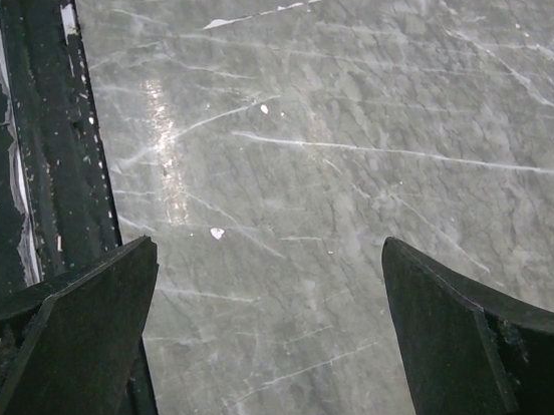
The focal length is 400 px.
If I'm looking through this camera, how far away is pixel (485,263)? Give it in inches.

12

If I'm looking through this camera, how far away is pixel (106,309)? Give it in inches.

4

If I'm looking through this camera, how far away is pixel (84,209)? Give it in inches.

12

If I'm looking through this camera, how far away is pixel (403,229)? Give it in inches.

12

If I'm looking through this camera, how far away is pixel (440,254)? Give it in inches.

12

